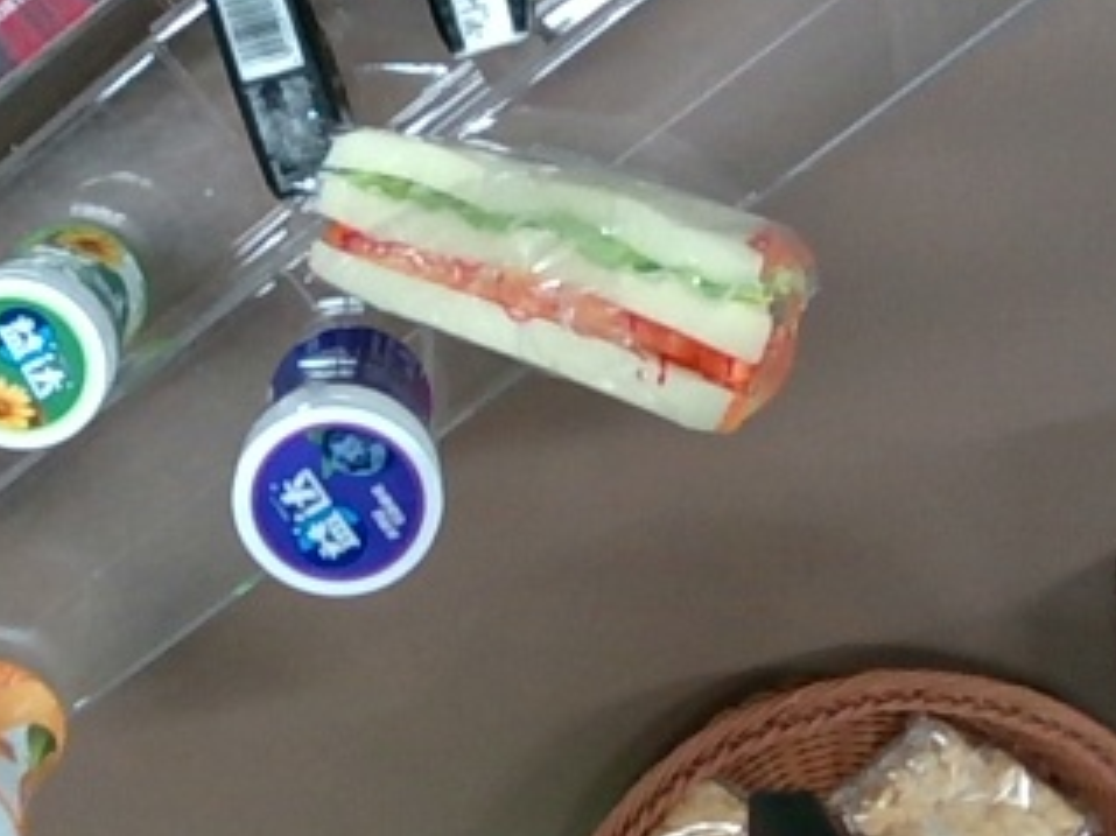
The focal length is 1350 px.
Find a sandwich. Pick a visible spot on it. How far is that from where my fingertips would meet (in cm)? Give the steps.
Where the fingertips would meet: at (364, 804), depth ≈ 15.5 cm
Sandwich: at (655, 295), depth ≈ 33.0 cm
Forward = object depth - fingertip depth = 33.0 - 15.5 = 17.5 cm
Right of the fingertips ≈ 6.0 cm
Down from the fingertips ≈ -6.5 cm
Straight-line distance = √(forward² + right² + down²) = √(17.5² + 6.0² + (-6.5)²) = 19.6 cm
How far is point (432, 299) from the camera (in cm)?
37.4
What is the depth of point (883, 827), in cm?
60.3
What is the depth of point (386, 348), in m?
0.41
